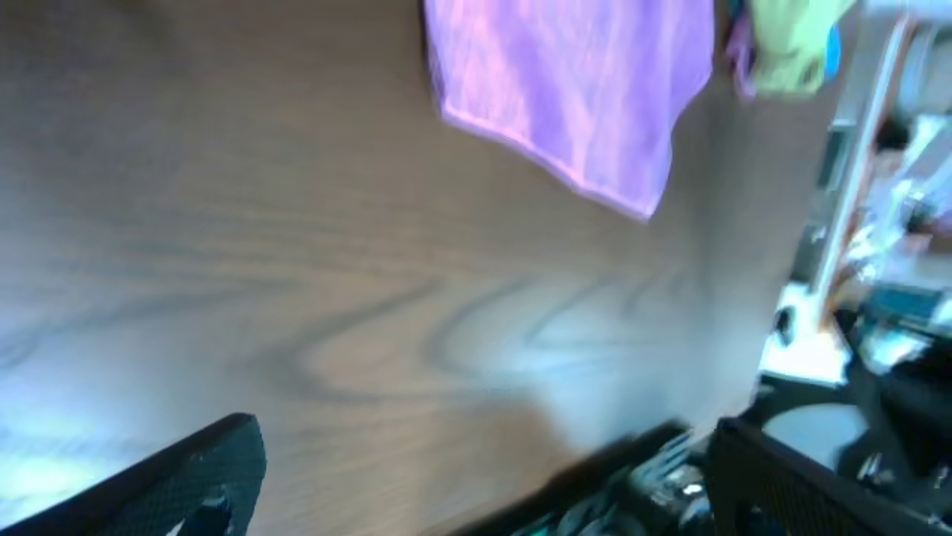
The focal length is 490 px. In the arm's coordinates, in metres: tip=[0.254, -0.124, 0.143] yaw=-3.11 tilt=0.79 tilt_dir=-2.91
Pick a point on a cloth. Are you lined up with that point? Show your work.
Cloth: at (570, 76)
Spot straight below the gripper: (214, 265)
Offset right in the image ≈ 0.226 m
Offset up in the image ≈ 0.086 m
Image right, in the arm's axes = (cos(yaw), sin(yaw)) = (cos(-3.11), sin(-3.11)) = (-1.000, -0.032)
Image up, in the arm's axes = (-sin(yaw), cos(yaw)) = (0.032, -1.000)
Move = offset right × image right + offset up × image up = 0.226 × (-1.000, -0.032) + 0.086 × (0.032, -1.000) = (-0.223, -0.093) m
Goal = tip + move = (0.254, -0.124) + (-0.223, -0.093) = (0.031, -0.217) m
Length of the move = √((-0.223)² + (-0.093)²) = 0.242 m
Lined up (within 0.02 m)? 0.242 ≥ 0.02, so no
